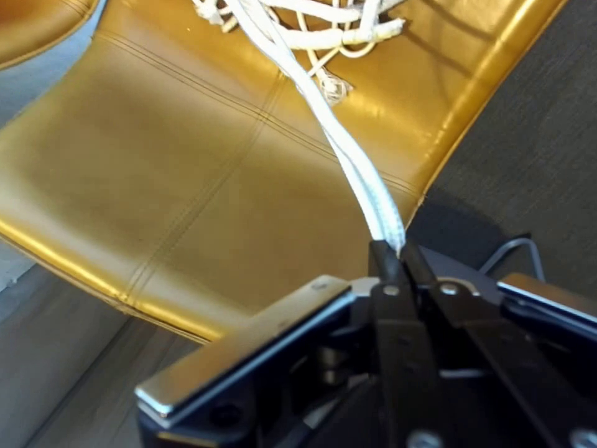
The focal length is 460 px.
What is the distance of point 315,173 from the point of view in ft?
1.68

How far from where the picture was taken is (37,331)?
0.65 m

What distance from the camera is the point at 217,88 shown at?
529mm

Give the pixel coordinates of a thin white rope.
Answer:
(343, 146)

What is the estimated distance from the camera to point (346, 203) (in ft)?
1.63

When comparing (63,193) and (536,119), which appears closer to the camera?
(63,193)

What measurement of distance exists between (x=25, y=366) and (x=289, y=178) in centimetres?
50.7

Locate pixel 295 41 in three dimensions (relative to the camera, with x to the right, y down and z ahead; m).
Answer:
(-0.003, -0.195, 0.488)

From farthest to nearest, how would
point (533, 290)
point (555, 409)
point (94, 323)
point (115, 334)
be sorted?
point (115, 334)
point (94, 323)
point (533, 290)
point (555, 409)

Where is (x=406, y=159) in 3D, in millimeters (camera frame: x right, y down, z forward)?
(121, -72, 504)

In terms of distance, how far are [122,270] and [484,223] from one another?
46.84 inches

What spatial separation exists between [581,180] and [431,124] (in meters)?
0.95

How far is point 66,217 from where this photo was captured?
1.280 ft

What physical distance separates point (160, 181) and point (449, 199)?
1067 millimetres

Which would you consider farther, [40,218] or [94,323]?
[94,323]

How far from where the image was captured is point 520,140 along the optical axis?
1.21 m

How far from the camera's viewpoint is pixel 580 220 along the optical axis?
1.26m

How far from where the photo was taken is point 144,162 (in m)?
0.45
